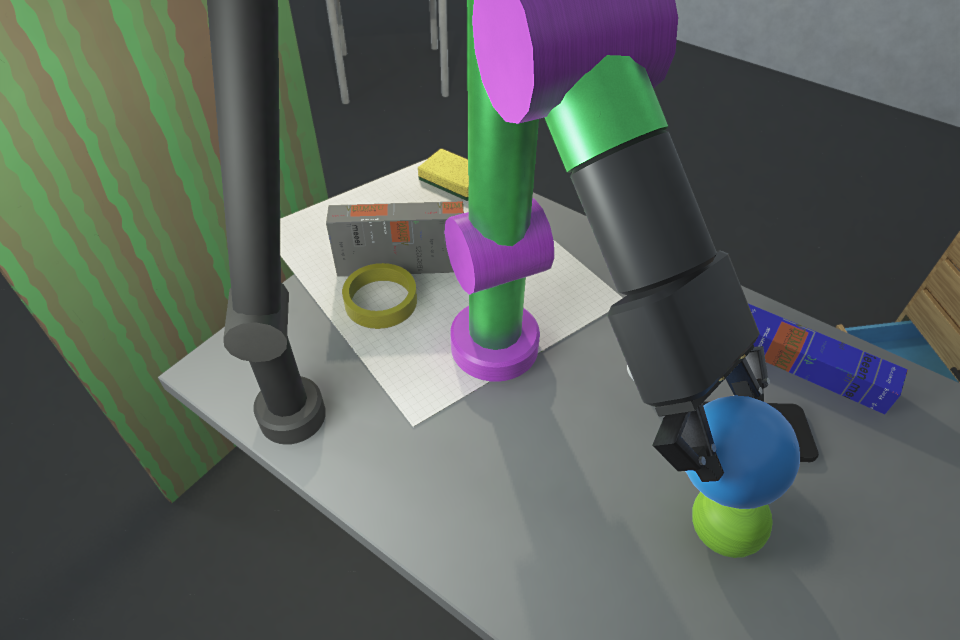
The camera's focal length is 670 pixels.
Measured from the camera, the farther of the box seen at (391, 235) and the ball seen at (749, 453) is the box.
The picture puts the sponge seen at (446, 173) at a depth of 1.013 meters.
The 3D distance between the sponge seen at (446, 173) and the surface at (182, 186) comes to 0.452 meters.
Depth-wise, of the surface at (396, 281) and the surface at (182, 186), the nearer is the surface at (396, 281).
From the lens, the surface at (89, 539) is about 1.402 meters away.
